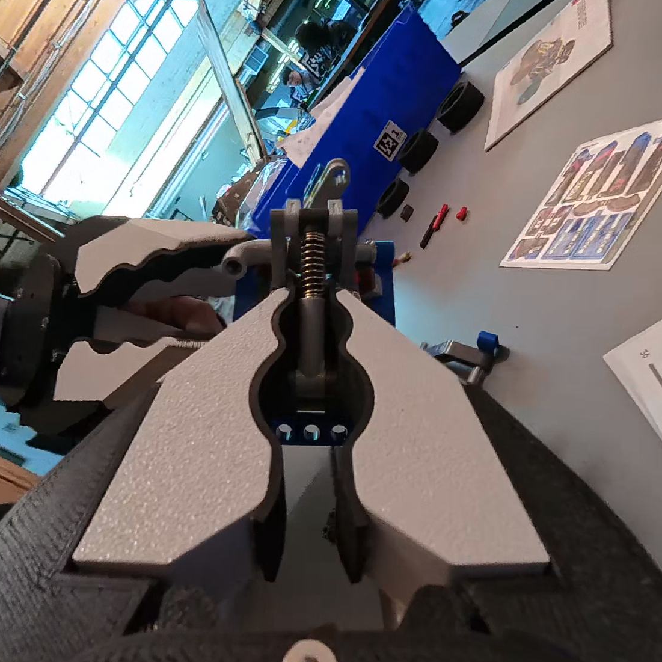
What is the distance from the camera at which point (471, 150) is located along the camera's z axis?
1.423 ft

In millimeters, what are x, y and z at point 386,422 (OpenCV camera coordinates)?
(9, 16, 86)

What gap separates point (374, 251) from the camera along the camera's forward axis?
15.9cm

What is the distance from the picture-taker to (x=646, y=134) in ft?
0.795

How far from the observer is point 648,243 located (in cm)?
20.1

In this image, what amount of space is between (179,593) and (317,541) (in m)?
0.238

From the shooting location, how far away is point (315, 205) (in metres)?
0.154

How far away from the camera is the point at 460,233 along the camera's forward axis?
355 mm

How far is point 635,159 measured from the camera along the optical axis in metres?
0.238

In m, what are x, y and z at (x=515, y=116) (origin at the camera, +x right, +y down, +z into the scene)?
(0.142, -0.167, 0.386)

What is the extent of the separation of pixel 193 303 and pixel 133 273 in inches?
2.56

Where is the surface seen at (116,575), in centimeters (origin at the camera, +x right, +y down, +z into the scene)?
(-2.8, 3.1, 6.1)

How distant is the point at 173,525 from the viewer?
0.067 metres

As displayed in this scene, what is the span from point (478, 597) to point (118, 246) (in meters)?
0.181

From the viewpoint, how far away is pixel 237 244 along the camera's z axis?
160 millimetres
